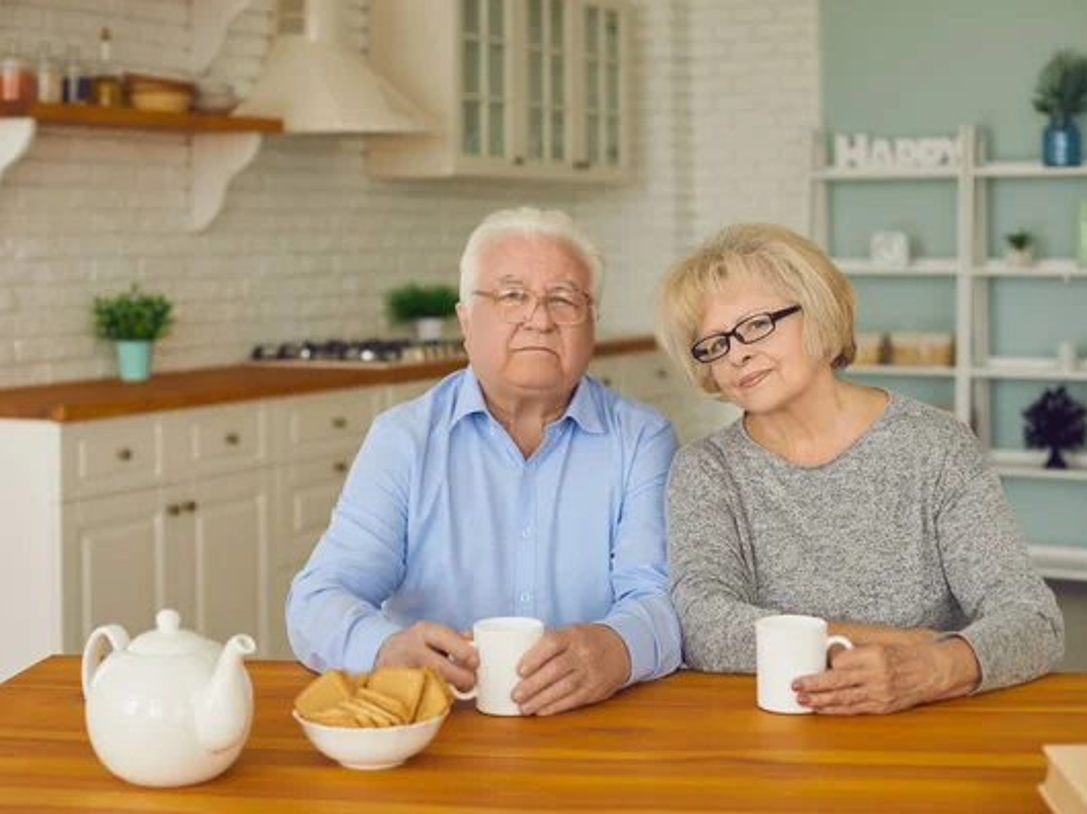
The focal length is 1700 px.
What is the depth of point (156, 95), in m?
5.121
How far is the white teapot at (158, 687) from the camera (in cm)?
167.9
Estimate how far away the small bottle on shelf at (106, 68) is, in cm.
500.8
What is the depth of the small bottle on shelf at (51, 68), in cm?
486.3
